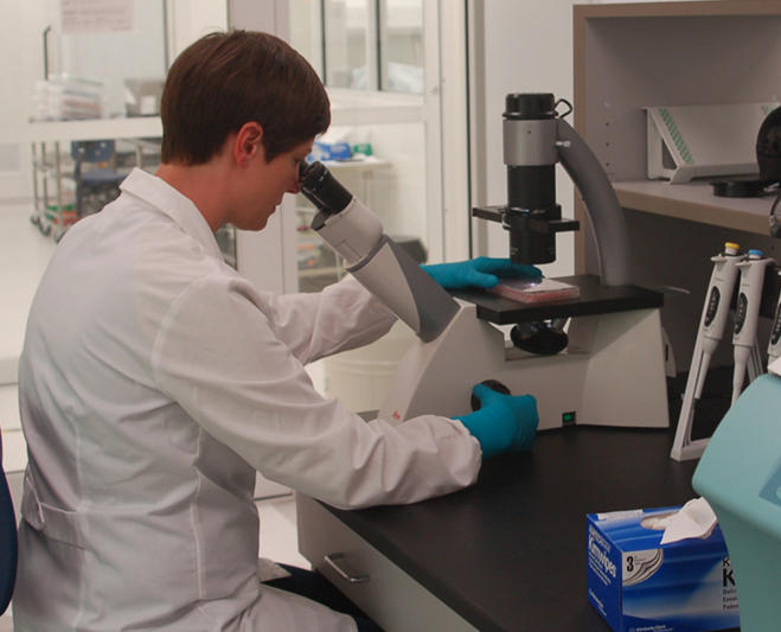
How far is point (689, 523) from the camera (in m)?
0.875
